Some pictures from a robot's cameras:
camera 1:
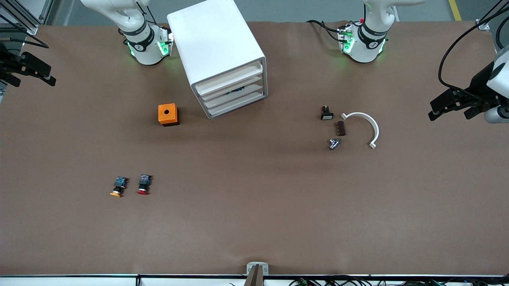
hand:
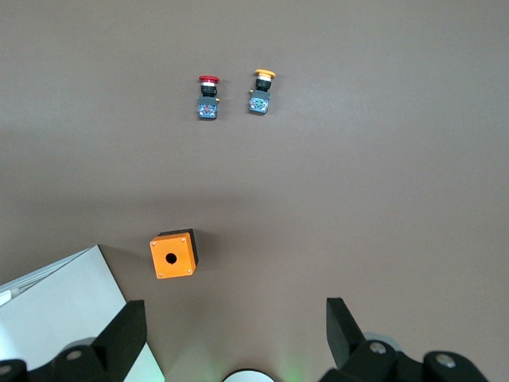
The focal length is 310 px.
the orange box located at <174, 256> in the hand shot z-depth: 0.610m
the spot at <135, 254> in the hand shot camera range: 0.664m
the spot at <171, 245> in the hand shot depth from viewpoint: 0.592m
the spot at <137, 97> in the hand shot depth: 0.609m
